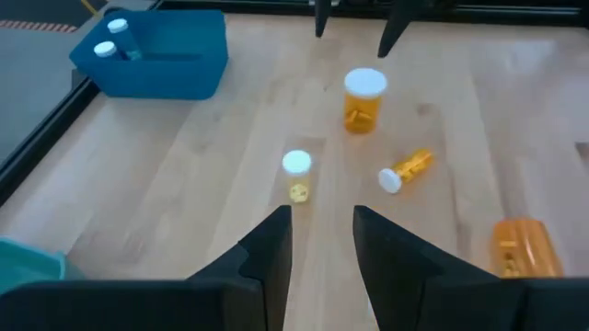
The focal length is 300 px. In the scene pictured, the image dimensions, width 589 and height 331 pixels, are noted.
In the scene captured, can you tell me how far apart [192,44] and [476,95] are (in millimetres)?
417

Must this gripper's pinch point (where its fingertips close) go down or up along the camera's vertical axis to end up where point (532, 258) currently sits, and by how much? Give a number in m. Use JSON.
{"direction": "down", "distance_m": 0.053}

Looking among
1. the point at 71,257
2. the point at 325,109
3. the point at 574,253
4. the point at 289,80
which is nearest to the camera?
the point at 574,253

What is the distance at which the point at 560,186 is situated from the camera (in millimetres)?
305

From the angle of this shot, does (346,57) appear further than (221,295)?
Yes

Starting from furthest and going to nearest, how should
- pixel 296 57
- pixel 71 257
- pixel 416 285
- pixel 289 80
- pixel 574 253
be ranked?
pixel 296 57 → pixel 289 80 → pixel 71 257 → pixel 574 253 → pixel 416 285

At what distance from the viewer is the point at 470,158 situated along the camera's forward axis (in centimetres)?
33.2

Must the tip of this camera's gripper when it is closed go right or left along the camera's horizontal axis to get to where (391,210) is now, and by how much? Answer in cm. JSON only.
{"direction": "right", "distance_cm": 8.6}

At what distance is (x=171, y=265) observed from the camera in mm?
282

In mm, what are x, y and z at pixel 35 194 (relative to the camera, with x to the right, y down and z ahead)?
(-301, 30, 339)

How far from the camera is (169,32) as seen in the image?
0.45 metres

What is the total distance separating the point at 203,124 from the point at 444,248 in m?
0.31

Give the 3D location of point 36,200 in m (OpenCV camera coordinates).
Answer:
(-0.295, 0.037, 0.334)

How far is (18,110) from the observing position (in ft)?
5.58

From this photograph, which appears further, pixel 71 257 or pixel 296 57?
pixel 296 57

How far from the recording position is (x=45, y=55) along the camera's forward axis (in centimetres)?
201.4

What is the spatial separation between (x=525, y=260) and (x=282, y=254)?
251 mm

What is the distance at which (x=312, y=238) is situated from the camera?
0.29 meters

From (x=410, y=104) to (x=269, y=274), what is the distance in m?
0.37

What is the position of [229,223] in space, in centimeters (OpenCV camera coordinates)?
(-6.8, 5.7, 30.3)

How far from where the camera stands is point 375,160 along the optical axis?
339 mm

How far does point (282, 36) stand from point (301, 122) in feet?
0.66

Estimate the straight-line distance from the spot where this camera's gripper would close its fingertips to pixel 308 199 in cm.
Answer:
20.6

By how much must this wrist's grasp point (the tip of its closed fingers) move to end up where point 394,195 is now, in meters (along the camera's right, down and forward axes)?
(0.092, 0.009, 0.202)

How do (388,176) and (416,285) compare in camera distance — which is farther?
(388,176)

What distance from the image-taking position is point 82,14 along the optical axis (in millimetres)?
2316

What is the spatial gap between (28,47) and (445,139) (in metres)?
2.83
